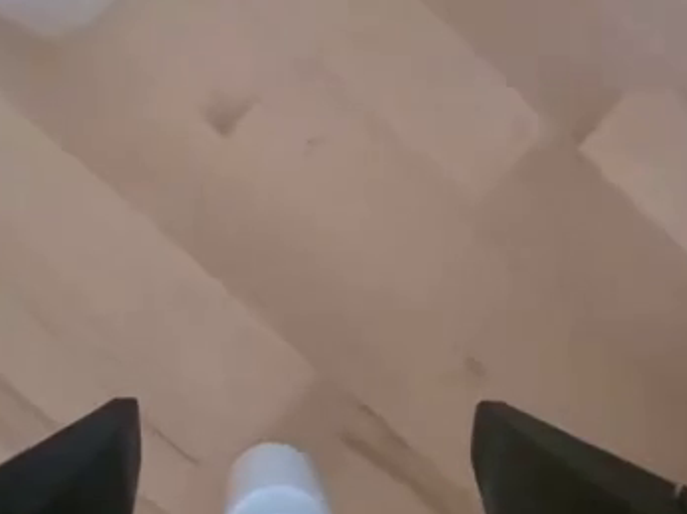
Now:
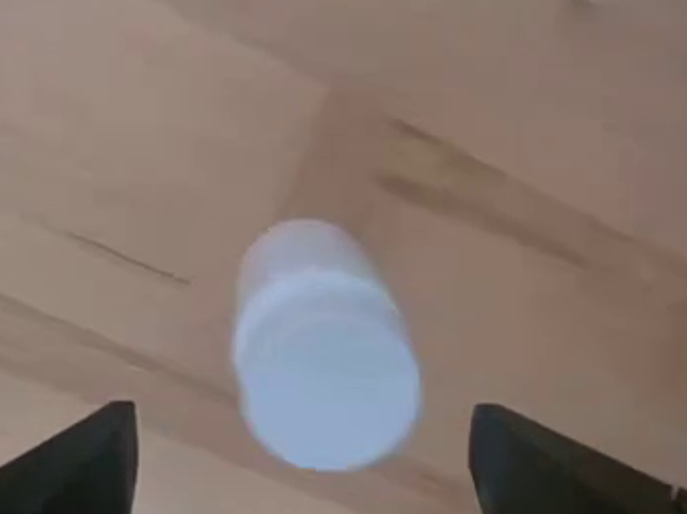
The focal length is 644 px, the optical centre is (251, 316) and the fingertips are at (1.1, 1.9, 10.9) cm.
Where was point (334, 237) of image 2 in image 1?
[302, 462]
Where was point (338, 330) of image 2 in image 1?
out of view
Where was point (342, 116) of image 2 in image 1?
[324, 388]
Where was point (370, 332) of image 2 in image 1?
out of view
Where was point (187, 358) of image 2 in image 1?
out of view
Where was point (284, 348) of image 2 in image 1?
out of view
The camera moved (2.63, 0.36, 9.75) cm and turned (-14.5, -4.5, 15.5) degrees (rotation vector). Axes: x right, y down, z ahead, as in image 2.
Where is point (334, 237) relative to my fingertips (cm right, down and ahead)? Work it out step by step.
In image 1: (302, 462)
Lens distortion: small
With the camera's turn undone = (302, 462) rotated by (14.5, 4.5, -15.5) degrees = (366, 274)
Shift in y = 274 - 237 = 37 px
Pixels from centre = 274 - 316 = -42 px
Depth = (focal length * move down - pixels from centre * move ahead) / shift = (644 * 0.36 - (-42) * 9.75) / 37 = (231.84 - (-409.5)) / 37 = 641.34 / 37 = 17.3 cm
Right of the camera = (x - centre x) * depth / focal length = (334 - 251) * 17.3 / 644 = 2.2 cm
Down from the camera = (y - centre y) * depth / focal length = (237 - 316) * 17.3 / 644 = -2.1 cm
From the fingertips = (right, down, depth) - fingertips = (2.2, -2.1, 17.3) - (1.1, 1.9, 10.9) = (1.1, -4.0, 6.4) cm
Would the fingertips close on that exact spot? no
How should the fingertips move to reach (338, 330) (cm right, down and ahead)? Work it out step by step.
In image 1: out of view, so can't triangulate
Depth by eye ~ 10.9 cm
Right of the camera = (x - centre x) * depth / focal length = (338 - 251) * 10.9 / 644 = 1.5 cm
Down from the camera = (y - centre y) * depth / focal length = (330 - 316) * 10.9 / 644 = 0.2 cm
From the fingertips = (right, down, depth) - fingertips = (1.5, 0.2, 10.9) - (1.1, 1.9, 10.9) = (0.4, -1.7, 0.0) cm
Would the fingertips close on that exact spot? maybe
